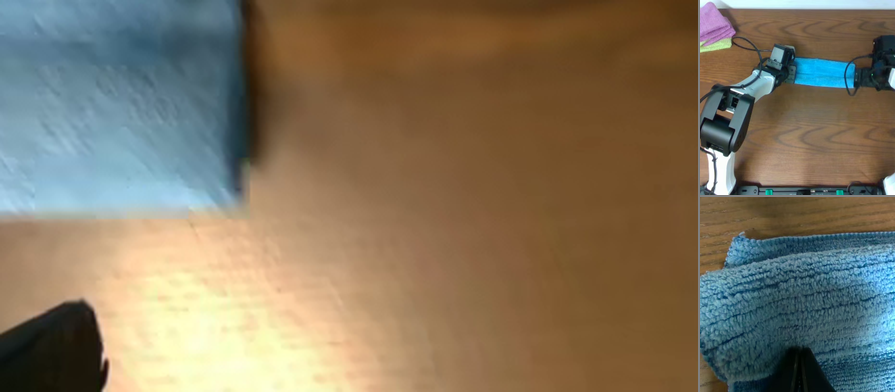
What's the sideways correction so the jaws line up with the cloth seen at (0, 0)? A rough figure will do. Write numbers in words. Ten centimetres left.
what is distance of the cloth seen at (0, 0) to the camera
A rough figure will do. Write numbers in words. Fifteen centimetres.
